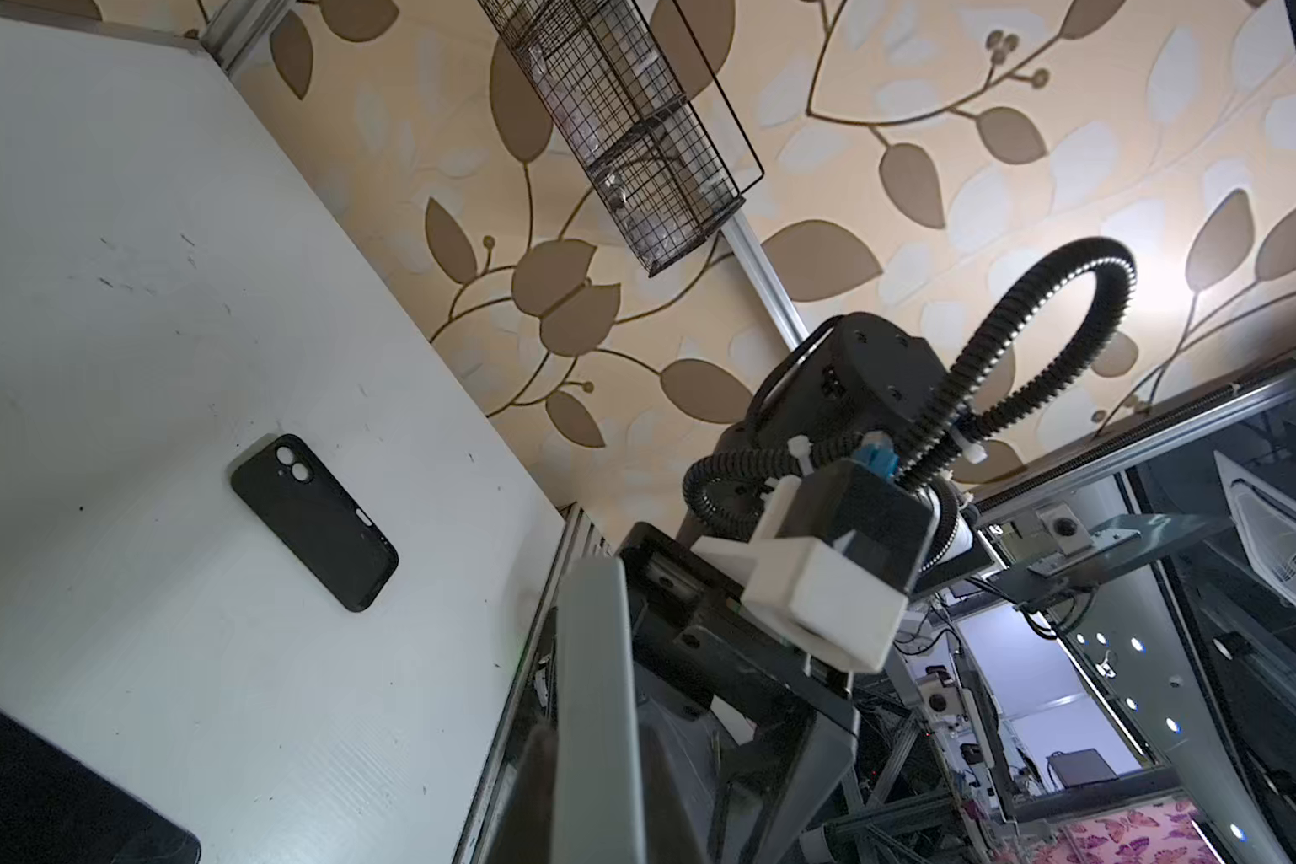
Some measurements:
Please, the length of the phone seen at [286, 485]?
150 mm

What does the phone seen at [286, 485] measure across?
70 mm

How far does the phone seen at [286, 485] lie from the point of view of this shot?
477 mm

